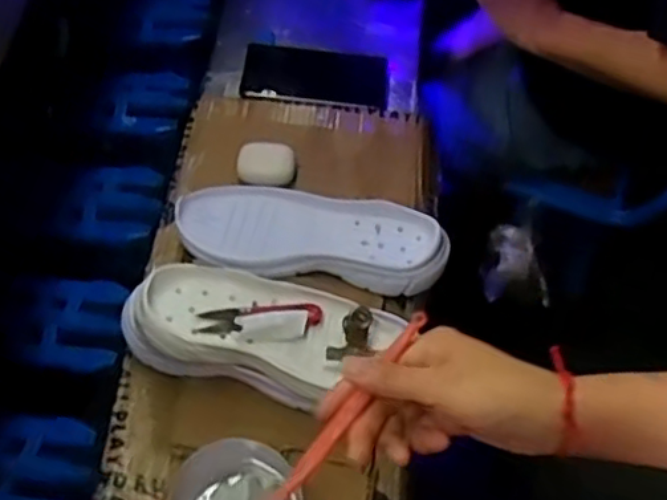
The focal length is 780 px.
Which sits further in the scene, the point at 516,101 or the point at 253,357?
the point at 516,101

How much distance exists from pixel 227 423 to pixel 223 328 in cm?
8.9

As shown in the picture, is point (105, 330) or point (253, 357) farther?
point (105, 330)

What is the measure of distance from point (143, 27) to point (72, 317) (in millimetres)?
410

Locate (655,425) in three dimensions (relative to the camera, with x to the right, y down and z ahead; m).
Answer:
(0.167, 0.091, 0.412)

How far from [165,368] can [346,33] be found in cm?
46.6

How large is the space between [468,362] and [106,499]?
348mm

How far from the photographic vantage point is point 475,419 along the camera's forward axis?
431 mm

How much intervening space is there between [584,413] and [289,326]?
27.9cm

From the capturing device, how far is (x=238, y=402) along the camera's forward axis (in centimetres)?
66.5

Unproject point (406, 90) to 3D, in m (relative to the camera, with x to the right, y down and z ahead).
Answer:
(0.080, -0.175, 0.858)

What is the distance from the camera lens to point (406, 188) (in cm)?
79.5

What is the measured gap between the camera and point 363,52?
88.5 cm

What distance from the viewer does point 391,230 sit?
0.73 m

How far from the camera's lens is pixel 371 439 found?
1.513ft

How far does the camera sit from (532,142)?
1.04 metres

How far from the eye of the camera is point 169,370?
66.2 centimetres

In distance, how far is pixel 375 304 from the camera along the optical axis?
0.71 meters

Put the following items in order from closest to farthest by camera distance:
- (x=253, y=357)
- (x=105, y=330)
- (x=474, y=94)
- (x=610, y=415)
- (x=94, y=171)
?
(x=610, y=415) < (x=253, y=357) < (x=105, y=330) < (x=94, y=171) < (x=474, y=94)

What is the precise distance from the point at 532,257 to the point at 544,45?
345 mm

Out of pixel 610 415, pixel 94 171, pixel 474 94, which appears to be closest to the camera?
pixel 610 415

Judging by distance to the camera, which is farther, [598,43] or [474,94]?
[474,94]

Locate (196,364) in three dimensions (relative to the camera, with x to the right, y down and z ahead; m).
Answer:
(-0.110, 0.092, 0.630)
